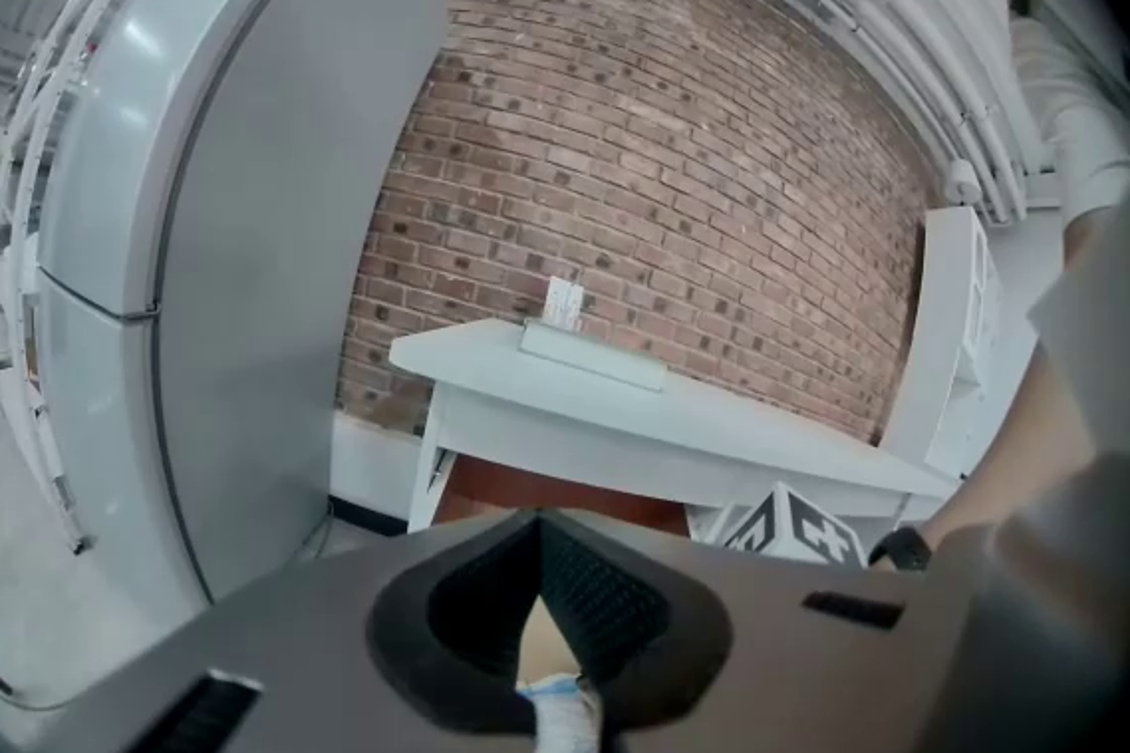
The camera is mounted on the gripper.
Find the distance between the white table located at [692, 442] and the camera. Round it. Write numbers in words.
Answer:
nineteen centimetres
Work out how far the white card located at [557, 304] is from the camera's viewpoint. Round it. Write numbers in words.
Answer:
sixty-nine centimetres
